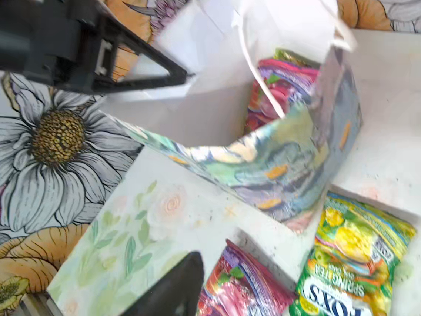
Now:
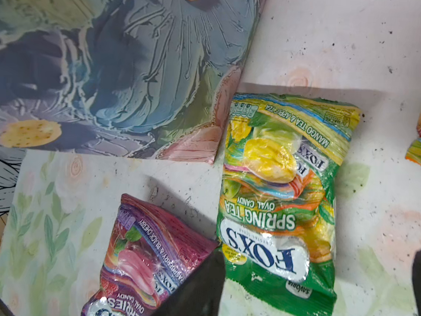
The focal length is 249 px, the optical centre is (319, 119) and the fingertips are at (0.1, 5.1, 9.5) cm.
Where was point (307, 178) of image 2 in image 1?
[378, 263]
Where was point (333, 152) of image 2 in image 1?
[397, 250]
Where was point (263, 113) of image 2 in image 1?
[352, 212]
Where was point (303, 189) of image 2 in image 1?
[375, 270]
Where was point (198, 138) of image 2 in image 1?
[295, 215]
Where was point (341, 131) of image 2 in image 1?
[404, 239]
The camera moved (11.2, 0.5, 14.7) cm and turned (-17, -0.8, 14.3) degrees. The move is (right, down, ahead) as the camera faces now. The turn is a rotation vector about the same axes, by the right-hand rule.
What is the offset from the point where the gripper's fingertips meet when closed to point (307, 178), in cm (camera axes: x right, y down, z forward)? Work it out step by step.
Match in image 1: (378, 263)
Lens distortion: small
Without the rotation = (378, 263) rotated by (17, 0.8, -14.3) degrees = (397, 161)
Parallax in x = 397 - 307 = 90 px
Pixels from centre = 397 - 319 = 78 px
Depth = (focal length * move right - pixels from centre * move ahead) / parallax = (249 * 11.2 - 78 * 14.7) / 90 = (2788.8 - 1146.6) / 90 = 1642.2 / 90 = 18.2 cm
Right of the camera ~ -0.9 cm
Down from the camera ~ 4.0 cm
Offset = (right, down, depth) - fingertips = (-0.9, 4.0, 18.2) - (0.1, 5.1, 9.5) = (-1.0, -1.1, 8.7) cm
Between the fingers? no
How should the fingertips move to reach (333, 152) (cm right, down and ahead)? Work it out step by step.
Match in image 1: (397, 250)
Lens distortion: small
Without the rotation = (397, 250) rotated by (17, 0.8, -14.3) degrees = (412, 146)
Parallax in x = 412 - 333 = 79 px
Pixels from centre = 412 - 319 = 93 px
Depth = (focal length * move right - pixels from centre * move ahead) / parallax = (249 * 11.2 - 93 * 14.7) / 79 = (2788.8 - 1367.1) / 79 = 1421.7 / 79 = 18.0 cm
Right of the camera ~ 1.0 cm
Down from the camera ~ 2.2 cm
Offset = (right, down, depth) - fingertips = (1.0, 2.2, 18.0) - (0.1, 5.1, 9.5) = (0.9, -2.9, 8.5) cm
Between the fingers? no
